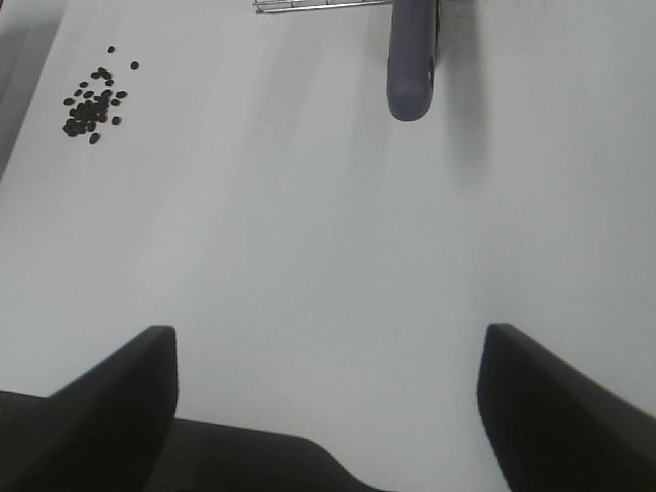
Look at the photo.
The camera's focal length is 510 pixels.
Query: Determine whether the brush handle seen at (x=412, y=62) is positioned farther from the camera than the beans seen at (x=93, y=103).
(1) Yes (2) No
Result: (2)
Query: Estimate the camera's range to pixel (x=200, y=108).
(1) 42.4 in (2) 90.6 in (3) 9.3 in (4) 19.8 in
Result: (4)
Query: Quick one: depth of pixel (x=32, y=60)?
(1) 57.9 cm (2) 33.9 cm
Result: (1)
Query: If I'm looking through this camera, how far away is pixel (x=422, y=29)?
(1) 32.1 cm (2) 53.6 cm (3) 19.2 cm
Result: (1)
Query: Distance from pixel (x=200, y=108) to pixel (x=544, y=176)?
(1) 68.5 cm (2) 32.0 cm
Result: (2)
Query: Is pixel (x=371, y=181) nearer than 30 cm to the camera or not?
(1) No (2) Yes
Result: (1)
